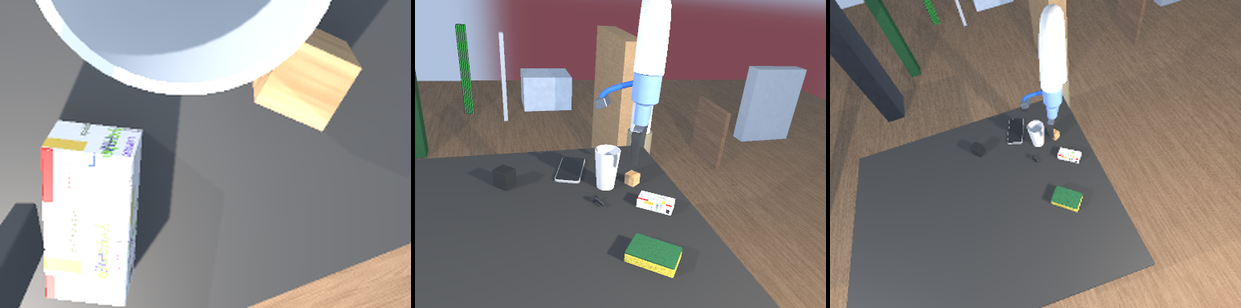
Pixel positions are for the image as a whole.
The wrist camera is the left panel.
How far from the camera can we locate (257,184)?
0.266 m

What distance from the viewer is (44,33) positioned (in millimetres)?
229

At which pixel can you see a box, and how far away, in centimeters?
[90,211], 24.6 centimeters

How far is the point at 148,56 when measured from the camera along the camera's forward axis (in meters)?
0.128

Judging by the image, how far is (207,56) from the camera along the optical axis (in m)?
0.130

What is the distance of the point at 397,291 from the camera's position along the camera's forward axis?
1.541 metres

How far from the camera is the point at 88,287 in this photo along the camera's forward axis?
0.271m

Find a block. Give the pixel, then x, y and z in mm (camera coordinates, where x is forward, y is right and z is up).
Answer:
(310,79), at (203, 41, 29)

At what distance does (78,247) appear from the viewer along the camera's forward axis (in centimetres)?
25.8
